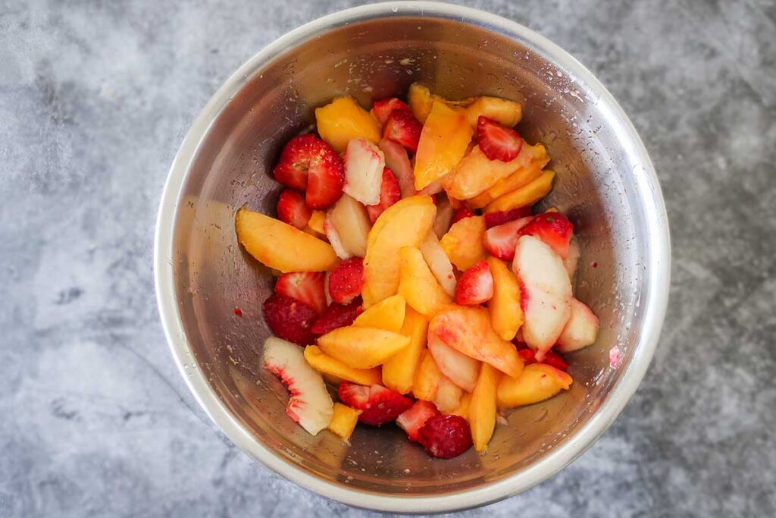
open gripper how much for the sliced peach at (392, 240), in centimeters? 2.5 cm
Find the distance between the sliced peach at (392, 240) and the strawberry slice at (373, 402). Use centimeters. 8.3 cm
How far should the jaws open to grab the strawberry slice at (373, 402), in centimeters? 2.0 cm
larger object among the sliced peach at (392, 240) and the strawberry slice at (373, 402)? the sliced peach
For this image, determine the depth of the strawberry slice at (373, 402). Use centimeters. 53.8 cm
